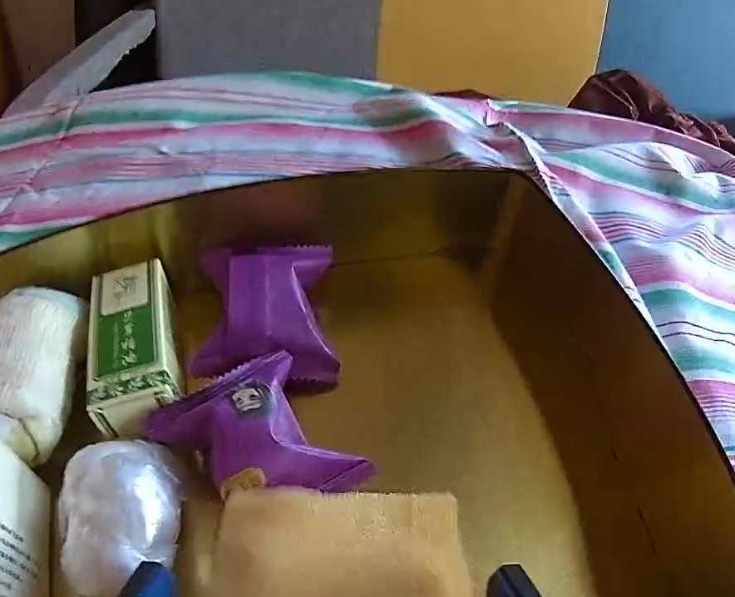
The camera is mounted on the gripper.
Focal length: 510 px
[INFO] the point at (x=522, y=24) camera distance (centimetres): 76.3
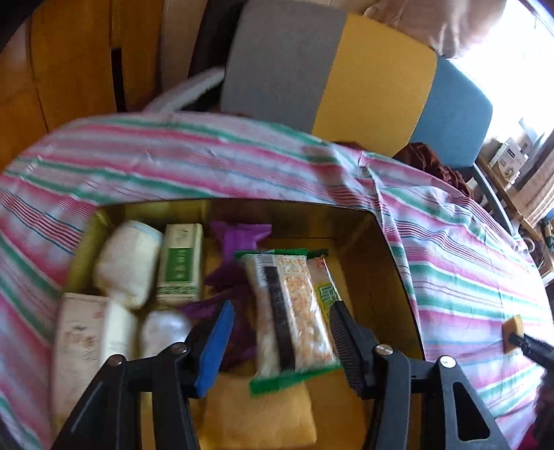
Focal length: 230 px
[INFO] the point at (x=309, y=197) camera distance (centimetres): 28.6
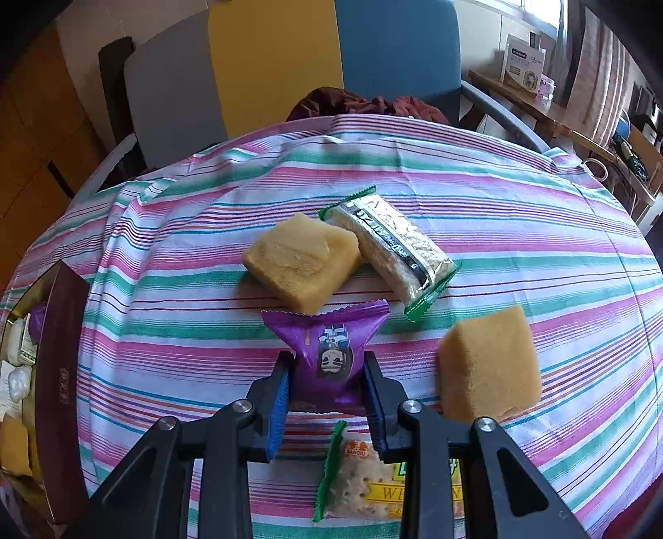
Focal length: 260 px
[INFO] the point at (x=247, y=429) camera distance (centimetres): 6.9
